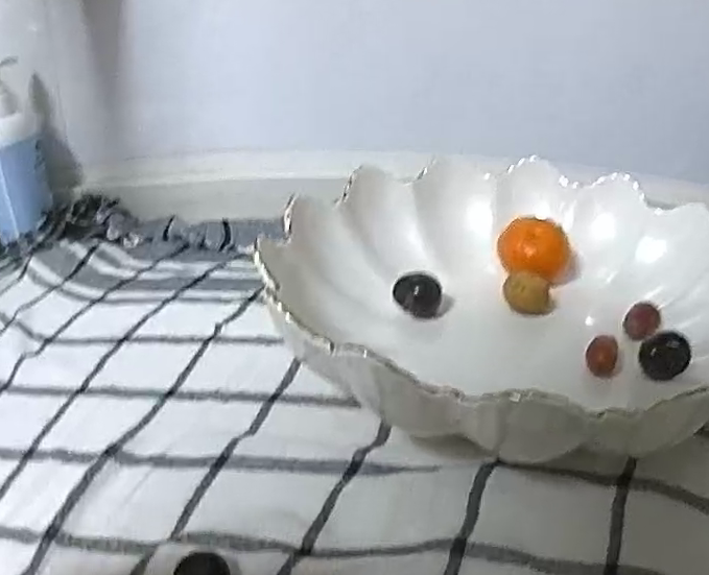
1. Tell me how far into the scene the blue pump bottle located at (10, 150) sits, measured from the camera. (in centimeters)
It's roughly 50.8 centimeters from the lens.
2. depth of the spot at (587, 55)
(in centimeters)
It's roughly 44.5 centimeters from the lens.
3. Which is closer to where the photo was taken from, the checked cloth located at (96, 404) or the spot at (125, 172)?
The checked cloth located at (96, 404) is the nearer one.
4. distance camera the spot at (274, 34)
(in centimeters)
The camera is 49.1 centimeters from the spot at (274, 34).
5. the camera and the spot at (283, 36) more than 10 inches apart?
Yes.
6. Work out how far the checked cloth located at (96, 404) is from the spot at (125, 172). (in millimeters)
Somewhere around 300 millimeters.
